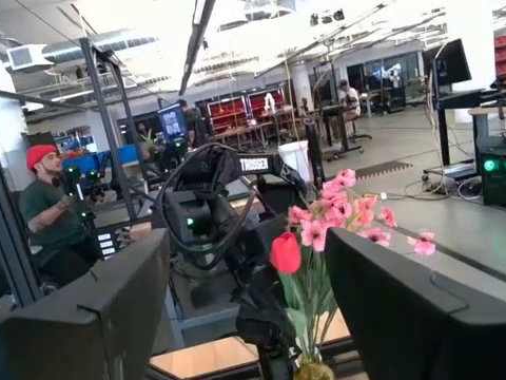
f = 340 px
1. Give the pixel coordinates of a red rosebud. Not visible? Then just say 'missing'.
(286, 253)
